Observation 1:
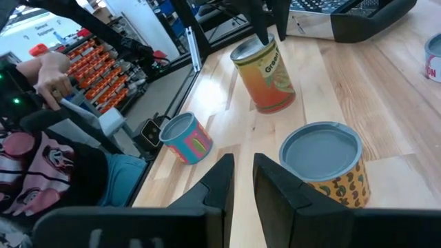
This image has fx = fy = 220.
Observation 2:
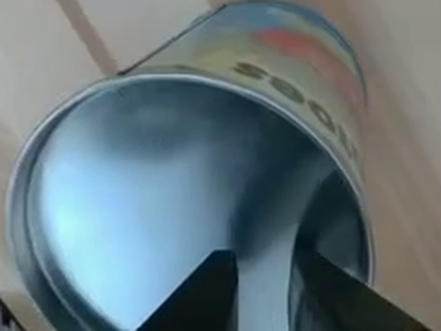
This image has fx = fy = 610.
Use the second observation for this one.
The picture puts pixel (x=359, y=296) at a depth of 0.084 metres.
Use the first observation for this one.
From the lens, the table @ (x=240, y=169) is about 0.296 metres away.
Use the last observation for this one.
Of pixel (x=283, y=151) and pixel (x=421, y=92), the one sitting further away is pixel (x=421, y=92).
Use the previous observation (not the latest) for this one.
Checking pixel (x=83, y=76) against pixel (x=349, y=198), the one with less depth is pixel (x=349, y=198).
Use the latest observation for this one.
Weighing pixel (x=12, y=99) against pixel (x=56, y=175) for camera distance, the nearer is pixel (x=56, y=175).
